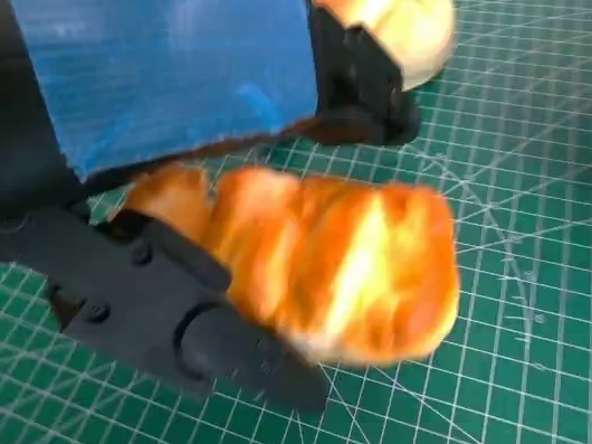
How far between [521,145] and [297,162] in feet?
0.31

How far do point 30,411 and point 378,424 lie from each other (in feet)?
0.40

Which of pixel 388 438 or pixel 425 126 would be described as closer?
pixel 388 438

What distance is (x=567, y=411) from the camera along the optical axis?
12.8cm

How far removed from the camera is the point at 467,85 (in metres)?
0.20

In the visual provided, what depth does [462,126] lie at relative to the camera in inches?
7.55

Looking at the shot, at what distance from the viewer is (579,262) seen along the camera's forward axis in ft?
0.50

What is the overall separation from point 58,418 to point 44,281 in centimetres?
5.8

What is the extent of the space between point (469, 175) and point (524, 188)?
2.2 centimetres

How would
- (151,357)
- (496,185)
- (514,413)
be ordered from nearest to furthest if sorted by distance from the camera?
(151,357) < (514,413) < (496,185)

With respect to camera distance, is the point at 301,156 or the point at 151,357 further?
the point at 301,156

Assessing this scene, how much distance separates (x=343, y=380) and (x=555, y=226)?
0.10 m

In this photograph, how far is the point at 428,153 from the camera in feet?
0.61

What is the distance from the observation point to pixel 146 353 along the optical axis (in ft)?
0.27

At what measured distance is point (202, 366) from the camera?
0.281 ft

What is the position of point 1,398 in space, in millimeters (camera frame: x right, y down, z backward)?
(-106, 64, -160)

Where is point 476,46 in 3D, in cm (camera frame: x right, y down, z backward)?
(9.1, -8.9, -21.8)

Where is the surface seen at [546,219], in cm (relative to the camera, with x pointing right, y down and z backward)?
(9.5, -0.1, -16.2)

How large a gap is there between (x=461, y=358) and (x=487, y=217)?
0.186ft

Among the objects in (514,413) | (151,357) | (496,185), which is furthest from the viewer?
(496,185)

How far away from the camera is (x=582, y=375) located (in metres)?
0.13

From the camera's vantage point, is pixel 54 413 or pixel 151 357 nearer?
pixel 151 357

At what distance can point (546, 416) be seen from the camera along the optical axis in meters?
0.13
